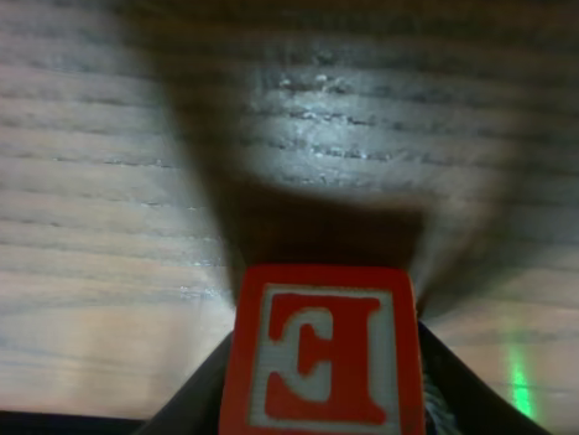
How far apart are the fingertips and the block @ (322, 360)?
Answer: 33 millimetres
